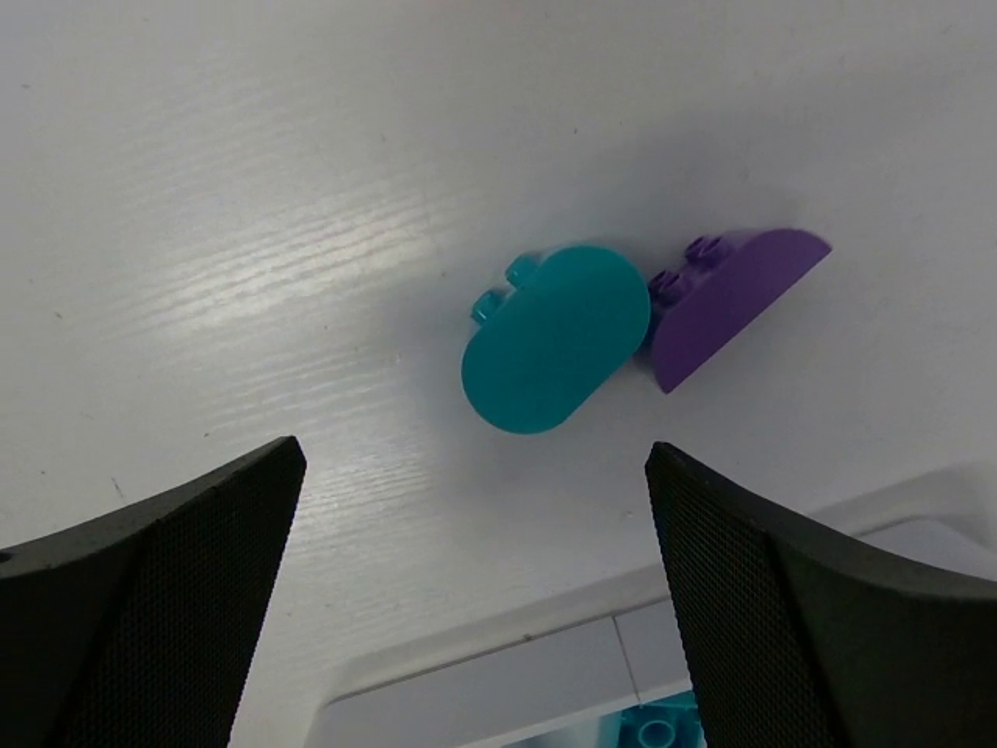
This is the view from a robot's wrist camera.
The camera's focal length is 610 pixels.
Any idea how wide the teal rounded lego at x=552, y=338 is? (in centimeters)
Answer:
3.6 centimetres
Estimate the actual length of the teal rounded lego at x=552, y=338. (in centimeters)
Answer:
6.0 centimetres
